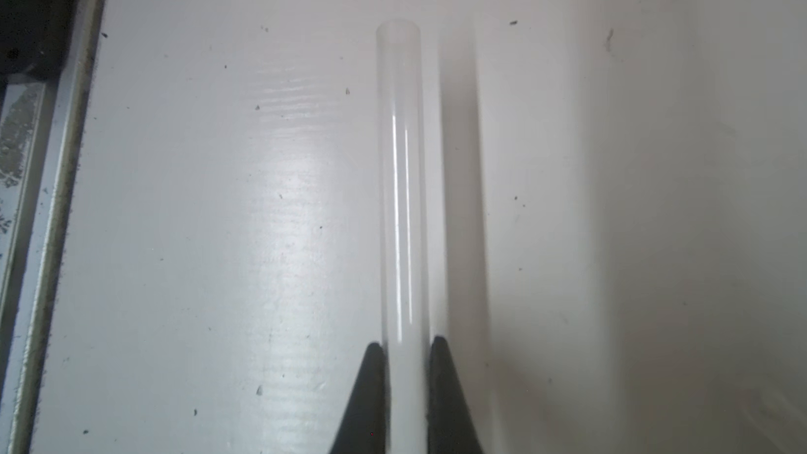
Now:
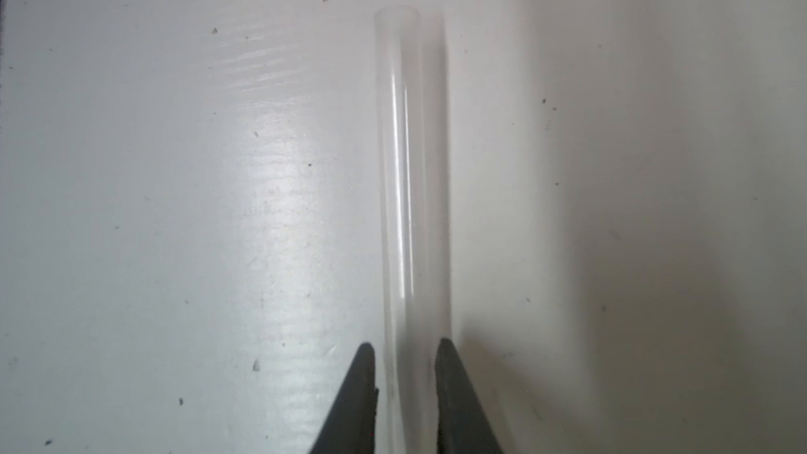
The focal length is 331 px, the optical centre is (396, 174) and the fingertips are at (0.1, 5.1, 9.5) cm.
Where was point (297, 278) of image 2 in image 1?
[300, 321]
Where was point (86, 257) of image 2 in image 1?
[134, 281]
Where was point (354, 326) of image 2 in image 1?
[342, 368]
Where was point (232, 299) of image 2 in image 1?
[246, 332]
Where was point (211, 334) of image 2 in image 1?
[226, 358]
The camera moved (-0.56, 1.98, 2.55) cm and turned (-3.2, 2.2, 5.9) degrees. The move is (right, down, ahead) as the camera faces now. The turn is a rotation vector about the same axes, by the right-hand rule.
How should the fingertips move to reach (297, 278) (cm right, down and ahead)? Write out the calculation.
Same point in image 1: (300, 321)
Lens distortion: small, but non-square pixels can throw off triangulation
Estimated depth ≈ 11.2 cm
Right of the camera ≈ -3.4 cm
Down from the camera ≈ 3.3 cm
From the fingertips = (right, down, depth) - fingertips = (-3.4, 3.3, 11.2) - (0.1, 5.1, 9.5) = (-3.5, -1.8, 1.7) cm
Would the fingertips close on that exact spot? no
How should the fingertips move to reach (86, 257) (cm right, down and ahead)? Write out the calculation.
Same point in image 1: (134, 281)
Lens distortion: small
With the camera's turn undone = (134, 281) rotated by (3.2, -2.2, -5.9) degrees = (130, 291)
Parallax in x = 130 - 86 = 44 px
Pixels from centre = 130 - 396 = -266 px
Depth = (focal length * move right - pixels from centre * move ahead) / parallax = (331 * (-0.56) - (-266) * 2.55) / 44 = (-185.36 - (-678.3)) / 44 = 492.94 / 44 = 11.2 cm
Right of the camera ≈ -10.6 cm
Down from the camera ≈ 2.6 cm
From the fingertips = (right, down, depth) - fingertips = (-10.6, 2.6, 11.2) - (0.1, 5.1, 9.5) = (-10.7, -2.5, 1.7) cm
Would the fingertips close on that exact spot? no
